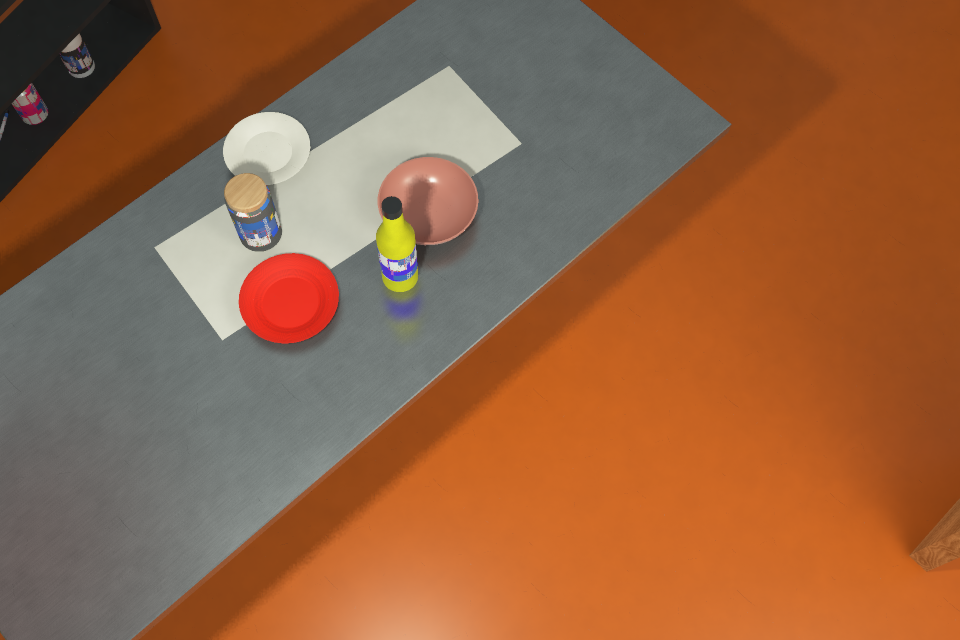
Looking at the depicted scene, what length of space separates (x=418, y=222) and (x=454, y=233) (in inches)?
2.76

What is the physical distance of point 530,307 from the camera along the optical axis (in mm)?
2400

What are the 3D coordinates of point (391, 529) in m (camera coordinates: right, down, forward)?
(-0.189, 0.446, 2.182)

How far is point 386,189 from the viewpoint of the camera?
1.731 meters

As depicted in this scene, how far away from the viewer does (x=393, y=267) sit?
1607mm

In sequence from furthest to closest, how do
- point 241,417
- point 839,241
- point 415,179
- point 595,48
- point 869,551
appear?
point 839,241
point 869,551
point 595,48
point 415,179
point 241,417

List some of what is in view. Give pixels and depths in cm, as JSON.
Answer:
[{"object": "bottle", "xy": [396, 247], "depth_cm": 155.4}]

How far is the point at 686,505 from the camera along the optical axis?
7.265 ft

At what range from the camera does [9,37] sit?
2.413 metres

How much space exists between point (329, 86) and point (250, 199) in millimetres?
363

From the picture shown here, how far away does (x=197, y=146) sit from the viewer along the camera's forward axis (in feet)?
8.413

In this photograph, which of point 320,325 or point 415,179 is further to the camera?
point 415,179

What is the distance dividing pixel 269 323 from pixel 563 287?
3.087 feet

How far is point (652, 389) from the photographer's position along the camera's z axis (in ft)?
7.617

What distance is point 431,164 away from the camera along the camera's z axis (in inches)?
68.97

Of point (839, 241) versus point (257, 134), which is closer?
point (257, 134)

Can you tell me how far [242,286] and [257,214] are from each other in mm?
131

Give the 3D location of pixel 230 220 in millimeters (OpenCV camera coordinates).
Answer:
(-423, -169, 1737)
